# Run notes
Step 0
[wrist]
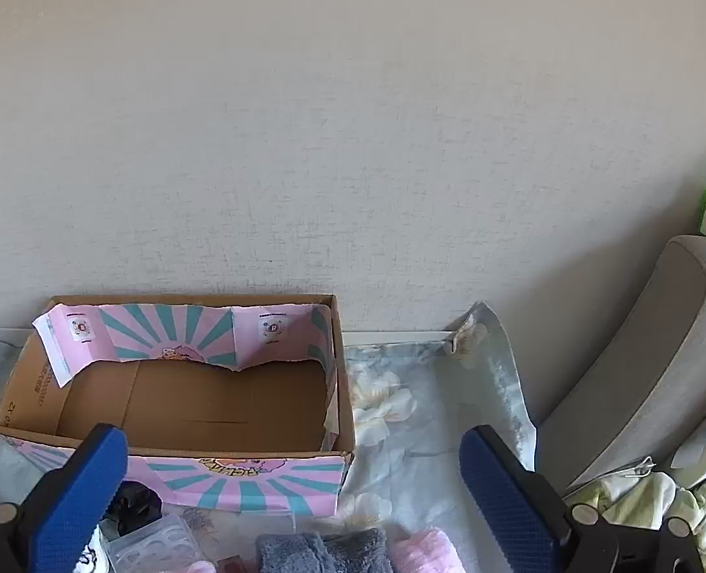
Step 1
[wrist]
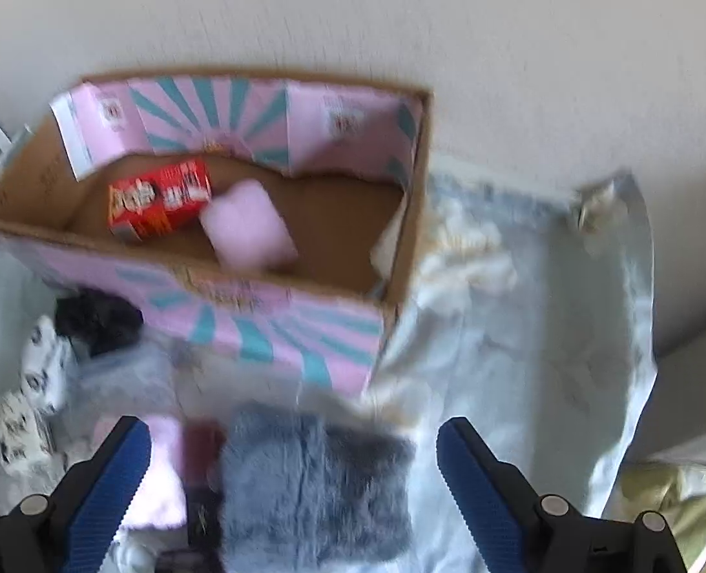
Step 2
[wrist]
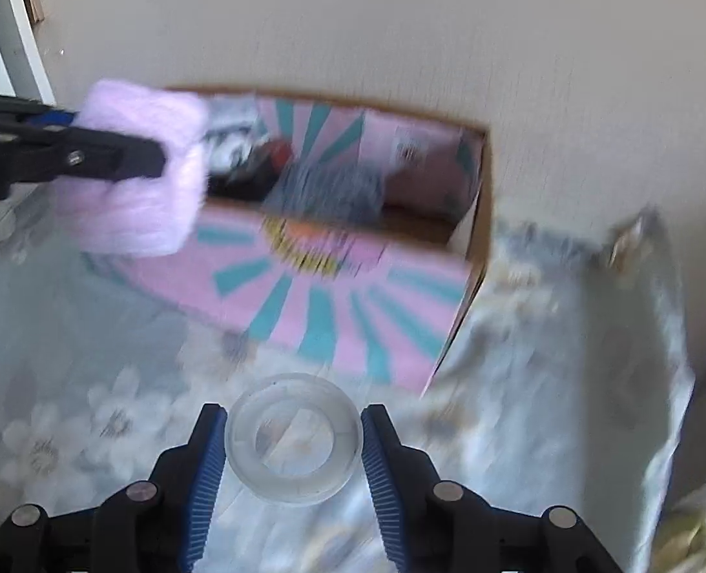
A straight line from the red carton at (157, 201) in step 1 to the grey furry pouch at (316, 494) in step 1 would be 23.3 cm long.
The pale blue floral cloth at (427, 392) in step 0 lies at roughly 40.7 cm from the camera.
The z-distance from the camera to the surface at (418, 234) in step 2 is 31.6 cm.
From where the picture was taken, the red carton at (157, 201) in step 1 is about 27.0 cm away.
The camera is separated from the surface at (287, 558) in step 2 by 16.1 cm.
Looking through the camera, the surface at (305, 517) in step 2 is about 17.7 cm away.
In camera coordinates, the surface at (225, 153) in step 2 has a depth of 24.6 cm.
